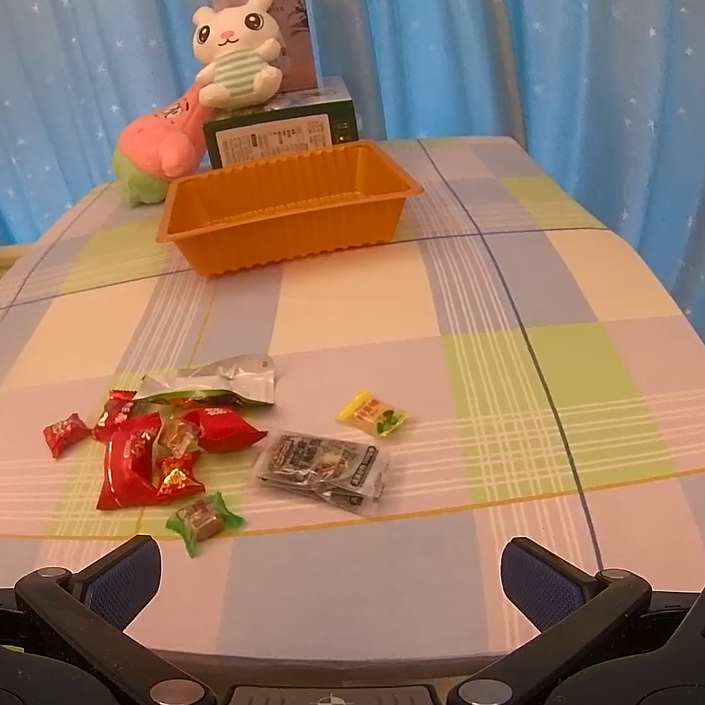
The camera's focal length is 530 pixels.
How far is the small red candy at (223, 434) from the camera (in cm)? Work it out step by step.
Actual size ≈ 3.2 cm
Edge pixels: (223, 407), (223, 452)
Size in the image = 452 − 407 = 45 px
Depth = focal length × actual size ÷ size in the image = 530 × 3.2 ÷ 45 = 37.7 cm
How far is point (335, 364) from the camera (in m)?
0.43
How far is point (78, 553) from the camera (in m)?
0.33
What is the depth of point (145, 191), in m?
0.73
